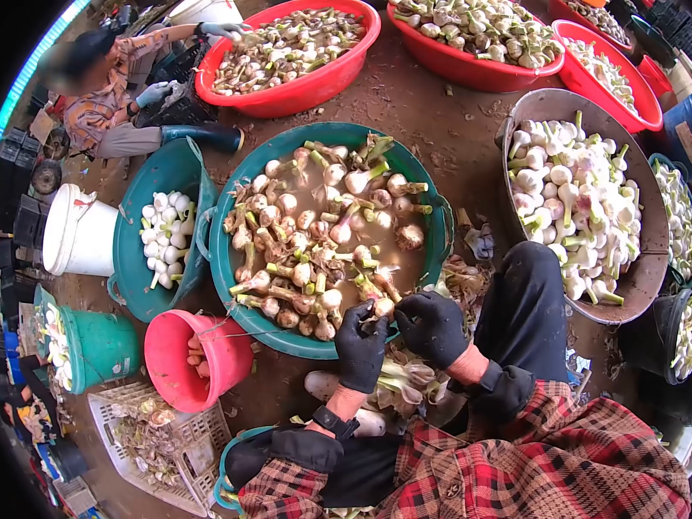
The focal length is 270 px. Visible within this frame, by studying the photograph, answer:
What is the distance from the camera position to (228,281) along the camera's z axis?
0.609 meters

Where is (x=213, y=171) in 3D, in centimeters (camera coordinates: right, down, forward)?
(-48.3, -31.5, 83.8)

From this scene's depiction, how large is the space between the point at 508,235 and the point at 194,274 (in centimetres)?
87.2

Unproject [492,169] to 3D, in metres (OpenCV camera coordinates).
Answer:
(0.449, -0.288, 0.703)

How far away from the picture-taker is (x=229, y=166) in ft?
2.713

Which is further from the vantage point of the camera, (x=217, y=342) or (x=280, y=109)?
(x=280, y=109)

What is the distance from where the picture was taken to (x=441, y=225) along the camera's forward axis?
0.518 meters

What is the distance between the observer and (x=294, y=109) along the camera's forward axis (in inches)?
30.87

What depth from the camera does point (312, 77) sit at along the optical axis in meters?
0.619

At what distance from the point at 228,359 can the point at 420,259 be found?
51.4 cm

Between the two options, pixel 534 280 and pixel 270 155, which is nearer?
pixel 534 280

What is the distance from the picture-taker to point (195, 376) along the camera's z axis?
25.16 inches

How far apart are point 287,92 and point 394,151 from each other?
38.0 cm

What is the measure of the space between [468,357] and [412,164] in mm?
416

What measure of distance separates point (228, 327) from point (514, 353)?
2.136ft

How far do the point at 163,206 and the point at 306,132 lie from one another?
573 mm

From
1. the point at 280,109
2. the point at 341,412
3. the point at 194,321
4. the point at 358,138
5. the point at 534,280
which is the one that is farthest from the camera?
the point at 280,109

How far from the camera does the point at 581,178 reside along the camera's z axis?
43.7 cm

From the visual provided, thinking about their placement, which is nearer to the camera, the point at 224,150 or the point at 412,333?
the point at 412,333

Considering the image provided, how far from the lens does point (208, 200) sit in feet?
2.060

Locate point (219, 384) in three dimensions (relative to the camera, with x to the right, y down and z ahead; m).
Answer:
(-0.297, 0.279, 0.509)

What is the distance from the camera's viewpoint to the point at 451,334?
1.004ft

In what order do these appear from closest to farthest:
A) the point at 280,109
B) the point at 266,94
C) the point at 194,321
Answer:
the point at 194,321 < the point at 266,94 < the point at 280,109
